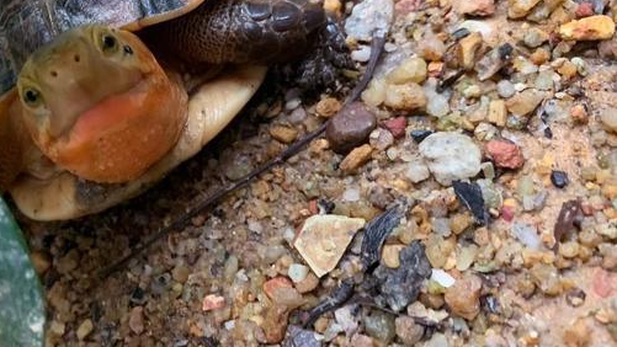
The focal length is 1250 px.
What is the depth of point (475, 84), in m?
0.304
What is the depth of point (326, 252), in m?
0.294
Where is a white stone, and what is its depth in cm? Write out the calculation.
Location: (451, 156)
Endpoints: (420, 144), (479, 167)
Apparent span = √((479 - 420)² + (167 - 144)²) = 63 px
Actual span ≈ 1.5 cm
Depth = focal length × actual span / apparent span = 1250 × 1.5 / 63 = 29.8 cm
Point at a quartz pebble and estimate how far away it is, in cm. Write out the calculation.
Location: (325, 240)
Endpoints: (304, 260), (358, 218)
Apparent span = √((358 - 304)² + (260 - 218)²) = 68 px
Actual span ≈ 1.6 cm
Depth = focal length × actual span / apparent span = 1250 × 1.6 / 68 = 29.4 cm
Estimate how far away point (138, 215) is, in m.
0.339
